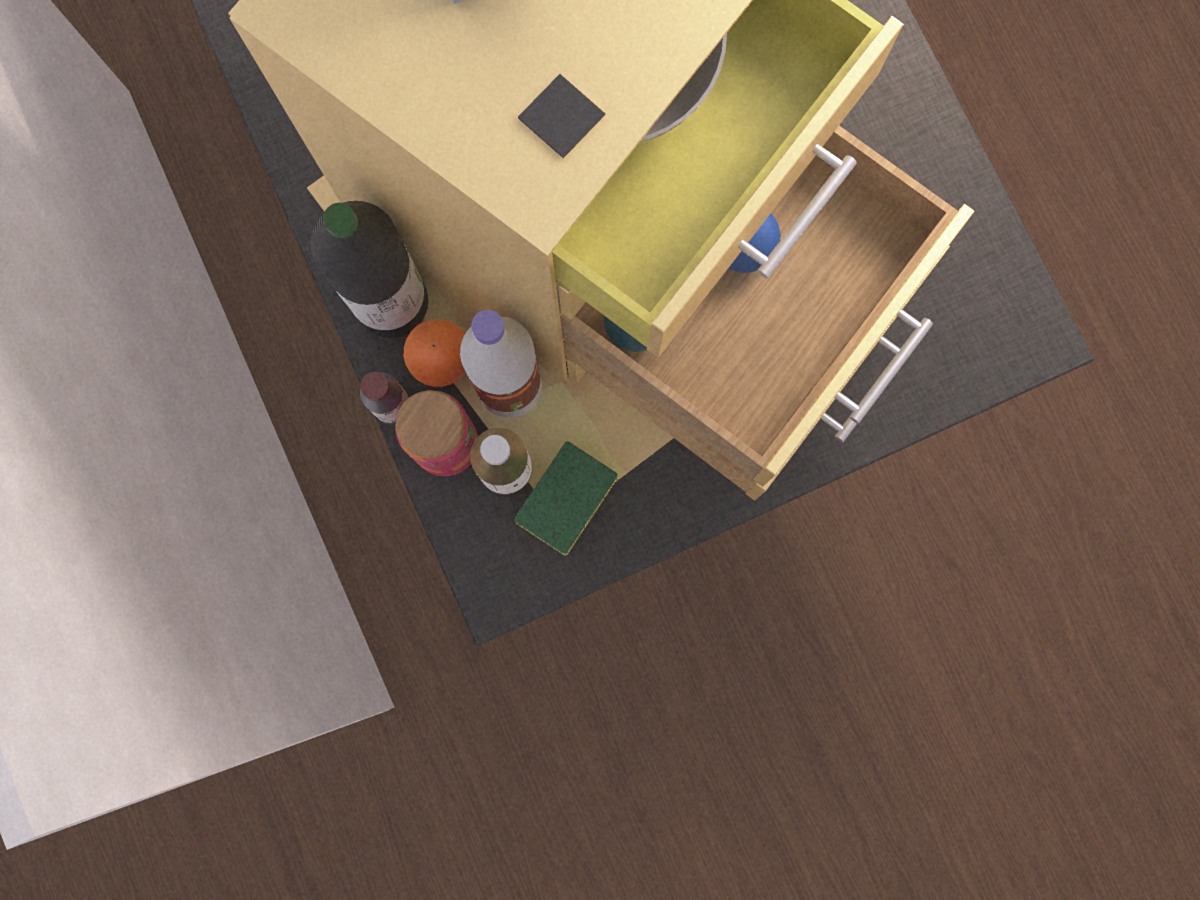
Query: Tell which is farther away: the tile at (561, 115) or the bottle at (370, 267).
Result: bottle
Query: Tell which is farther away: pixel (394, 558) or pixel (576, 510).
Result: pixel (394, 558)
Query: Tell which is farther away: pixel (435, 658) or pixel (433, 346).
Result: pixel (435, 658)
Query: Tell which is farther away: pixel (944, 159) or pixel (874, 191).
Result: pixel (944, 159)
